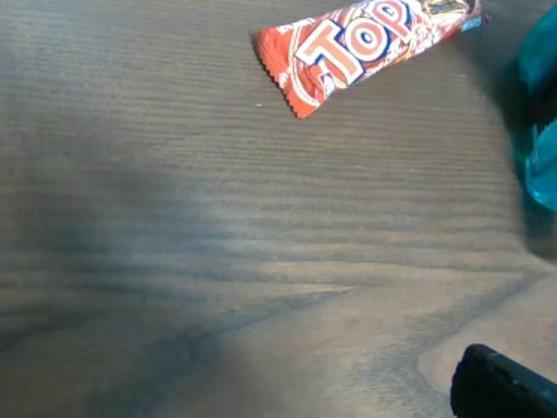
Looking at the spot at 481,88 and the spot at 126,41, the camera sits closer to the spot at 126,41.
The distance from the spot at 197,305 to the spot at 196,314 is 0.4 cm.
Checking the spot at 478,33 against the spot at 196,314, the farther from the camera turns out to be the spot at 478,33.
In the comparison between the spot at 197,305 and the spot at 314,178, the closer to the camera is the spot at 197,305.
